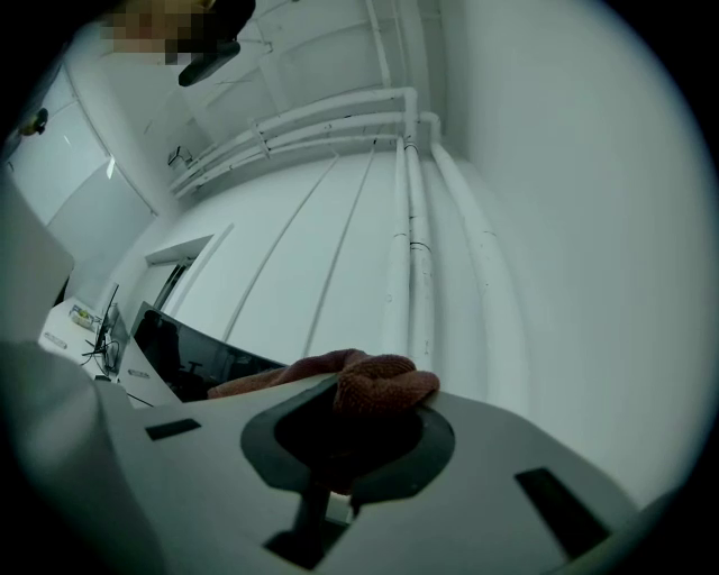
farther from camera (the spot at column 231, row 244 vs the spot at column 298, row 338): The spot at column 231, row 244
straight-line distance the spot at column 362, row 291 to the spot at column 478, row 338: 0.305 m
the spot at column 431, row 408 depth: 0.066 m
the spot at column 362, row 291 depth value: 0.461 m
distance from camera to the spot at column 239, row 157: 1.279 m
